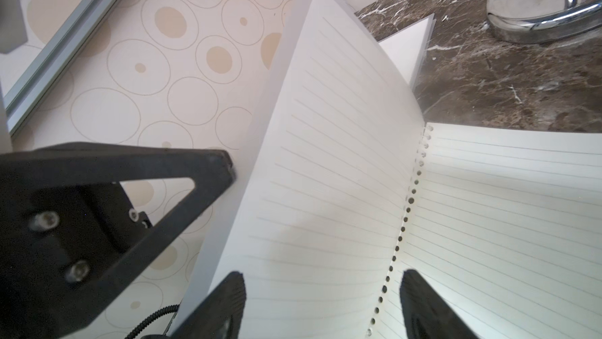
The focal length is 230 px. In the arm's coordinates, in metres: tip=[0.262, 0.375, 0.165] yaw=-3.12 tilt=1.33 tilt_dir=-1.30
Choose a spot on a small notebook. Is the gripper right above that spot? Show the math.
Small notebook: at (365, 193)
Where the gripper would land: (464, 328)
Error right in the image ≈ -0.010 m
Error up in the image ≈ 0.074 m
Image right, in the arm's axes = (cos(yaw), sin(yaw)) = (cos(-3.12), sin(-3.12)) = (-1.000, -0.022)
Image up, in the arm's axes = (-sin(yaw), cos(yaw)) = (0.022, -1.000)
Move = error right × image right + error up × image up = -0.010 × (-1.000, -0.022) + 0.074 × (0.022, -1.000) = (0.012, -0.074) m
New position = tip + move = (0.262, 0.375) + (0.012, -0.074) = (0.274, 0.301) m
Distance to move = √(0.012² + (-0.074)²) = 0.075 m
Lined up (within 0.02 m)? 0.075 ≥ 0.02, so no
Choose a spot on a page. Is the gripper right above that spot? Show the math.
Page: at (524, 236)
Where the gripper would land: (464, 328)
Error right in the image ≈ 0.065 m
Error up in the image ≈ 0.047 m
Image right, in the arm's axes = (cos(yaw), sin(yaw)) = (cos(-3.12), sin(-3.12)) = (-1.000, -0.022)
Image up, in the arm's axes = (-sin(yaw), cos(yaw)) = (0.022, -1.000)
Move = error right × image right + error up × image up = 0.065 × (-1.000, -0.022) + 0.047 × (0.022, -1.000) = (-0.064, -0.048) m
New position = tip + move = (0.262, 0.375) + (-0.064, -0.048) = (0.198, 0.327) m
Distance to move = √((-0.064)² + (-0.048)²) = 0.080 m
Lined up (within 0.02 m)? 0.080 ≥ 0.02, so no
